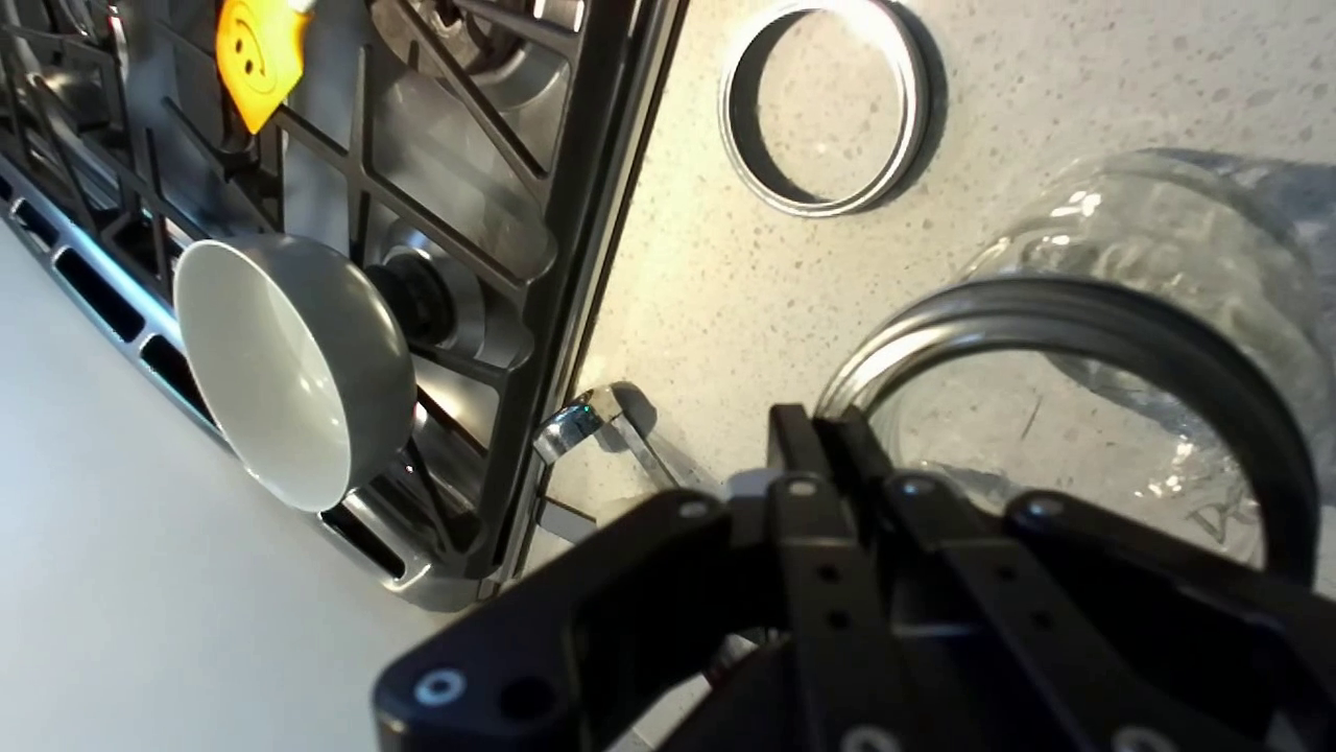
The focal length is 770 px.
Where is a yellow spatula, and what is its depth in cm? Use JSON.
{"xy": [257, 32], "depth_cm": 43.0}
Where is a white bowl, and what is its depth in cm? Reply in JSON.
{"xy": [299, 358], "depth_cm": 54.1}
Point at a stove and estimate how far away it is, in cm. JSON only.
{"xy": [443, 158], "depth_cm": 50.7}
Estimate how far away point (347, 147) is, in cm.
45.7
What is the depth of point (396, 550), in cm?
58.3
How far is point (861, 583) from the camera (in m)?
0.096
